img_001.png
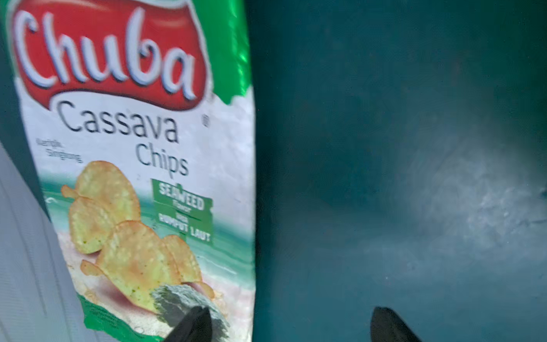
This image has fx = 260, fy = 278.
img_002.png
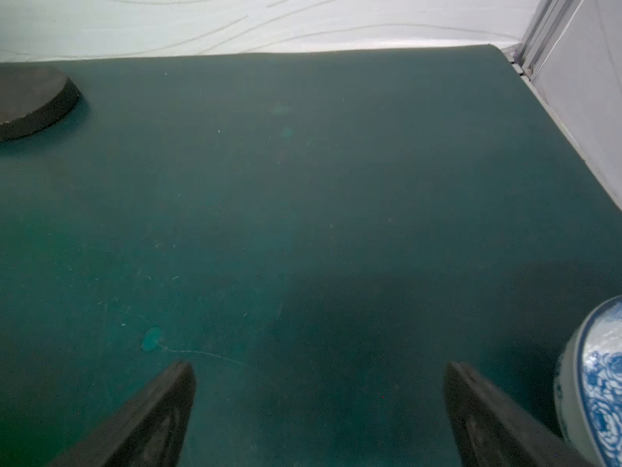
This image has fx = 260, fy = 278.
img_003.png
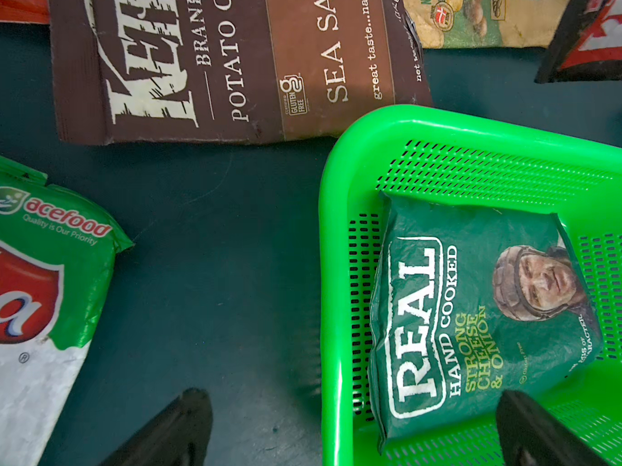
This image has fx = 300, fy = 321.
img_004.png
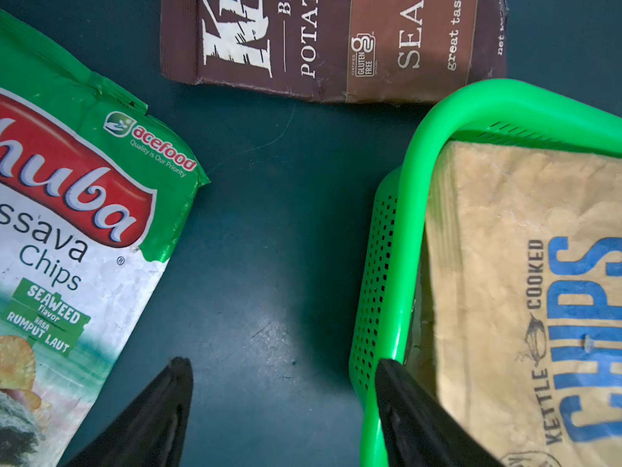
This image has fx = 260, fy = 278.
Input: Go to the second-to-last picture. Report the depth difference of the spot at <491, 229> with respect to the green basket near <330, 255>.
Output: 10.5 centimetres farther.
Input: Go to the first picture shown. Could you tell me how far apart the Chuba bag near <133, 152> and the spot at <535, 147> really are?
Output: I'd say 20.2 centimetres.
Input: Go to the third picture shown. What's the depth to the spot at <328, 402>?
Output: I'd say 15.8 centimetres.
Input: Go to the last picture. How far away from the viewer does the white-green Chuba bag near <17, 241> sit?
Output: Maybe 14.9 centimetres.
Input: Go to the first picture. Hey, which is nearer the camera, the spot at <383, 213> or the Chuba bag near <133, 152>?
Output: The spot at <383, 213> is nearer the lens.
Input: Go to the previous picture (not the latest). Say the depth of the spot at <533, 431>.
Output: Around 7.0 centimetres.
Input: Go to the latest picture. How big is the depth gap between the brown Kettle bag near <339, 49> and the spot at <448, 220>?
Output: Just about 5.1 centimetres.
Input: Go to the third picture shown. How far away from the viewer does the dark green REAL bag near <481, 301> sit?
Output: I'd estimate 26.0 centimetres.
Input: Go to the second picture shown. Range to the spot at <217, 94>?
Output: Estimated at 34.3 centimetres.
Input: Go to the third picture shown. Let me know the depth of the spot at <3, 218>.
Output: Close to 19.6 centimetres.
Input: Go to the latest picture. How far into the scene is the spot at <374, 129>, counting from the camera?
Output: 24.0 centimetres or so.
